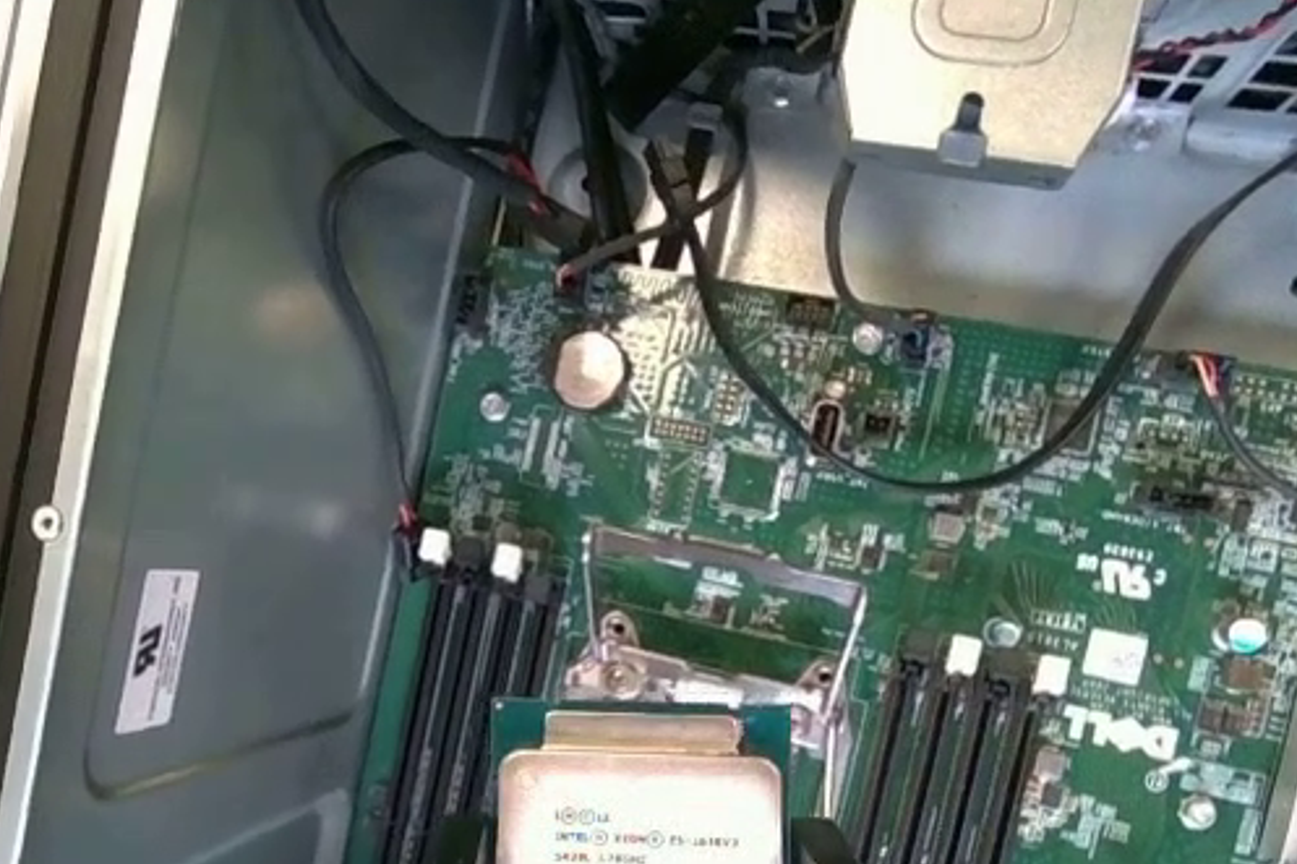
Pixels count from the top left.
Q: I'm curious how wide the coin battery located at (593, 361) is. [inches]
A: It's about 0.8 inches across.
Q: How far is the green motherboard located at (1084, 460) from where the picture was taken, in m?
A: Approximately 0.255 meters.
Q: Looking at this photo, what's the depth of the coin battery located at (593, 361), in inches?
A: The coin battery located at (593, 361) sits about 11.0 inches away.
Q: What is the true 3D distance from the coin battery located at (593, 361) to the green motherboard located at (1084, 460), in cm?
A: I'd say 12.8 centimeters.
